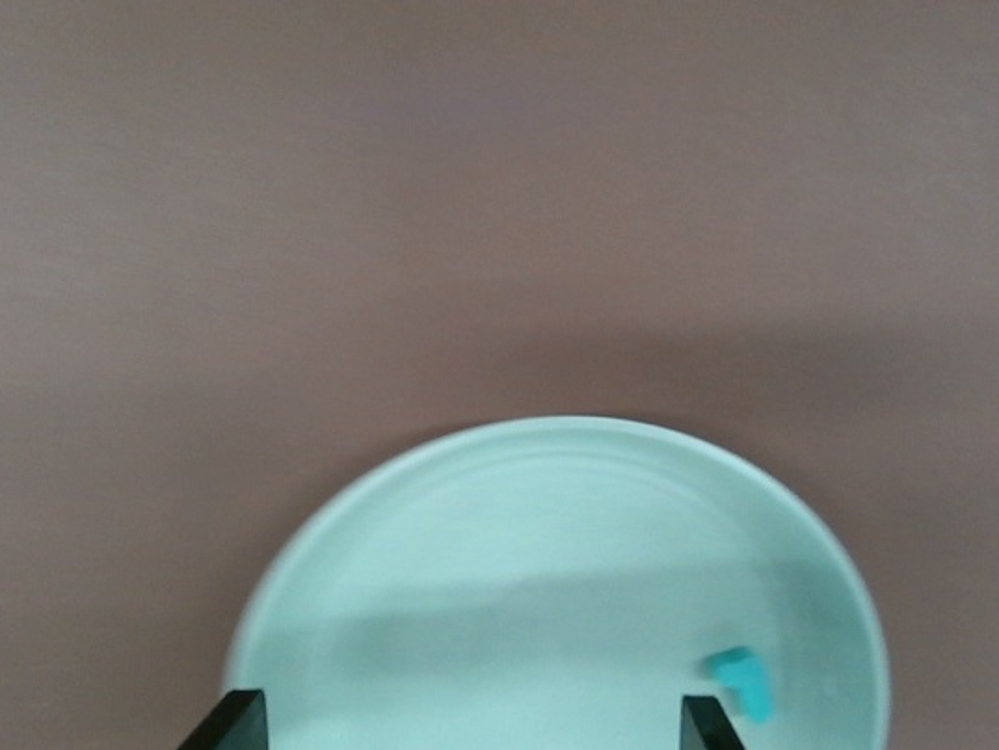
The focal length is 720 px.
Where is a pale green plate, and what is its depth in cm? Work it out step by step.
Pixel: (475, 642)
Edges: (231, 655), (884, 655)
Size in pixels = 884 - 231 = 653 px
Real size ≈ 19.2 cm
Distance = focal length * real size / size in pixels = 720 * 19.2 / 653 = 21.2 cm
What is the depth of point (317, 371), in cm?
21.5
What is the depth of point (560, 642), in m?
0.23
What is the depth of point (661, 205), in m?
0.21
